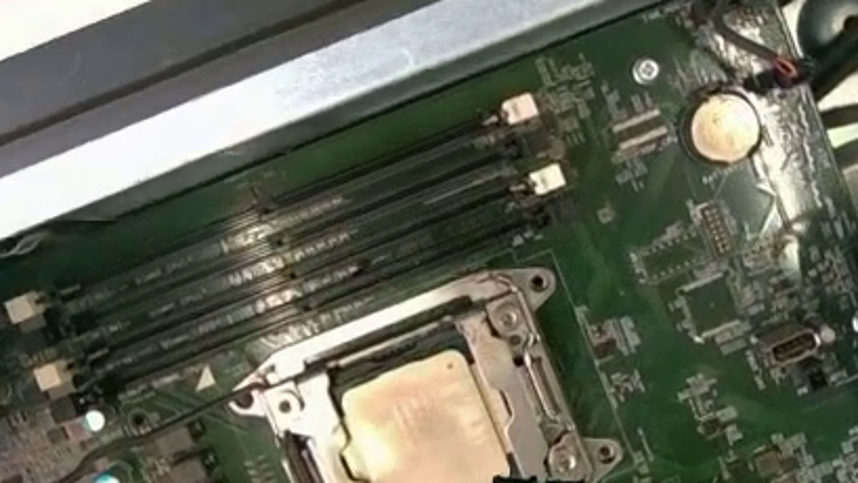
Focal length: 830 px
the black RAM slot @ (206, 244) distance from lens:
0.245 metres
